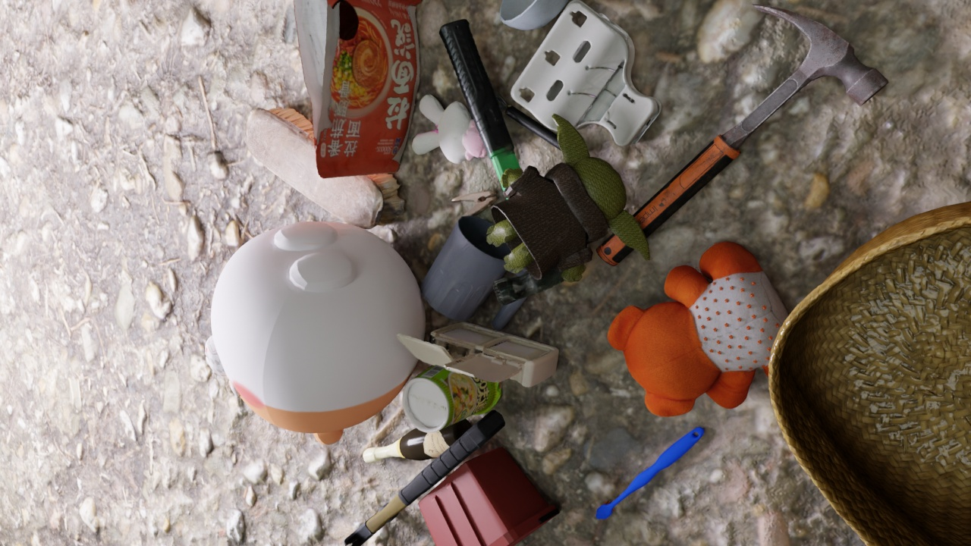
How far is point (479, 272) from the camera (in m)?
0.816
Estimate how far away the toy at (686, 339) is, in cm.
72.7
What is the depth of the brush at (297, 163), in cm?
96.1
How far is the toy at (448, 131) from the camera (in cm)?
85.7
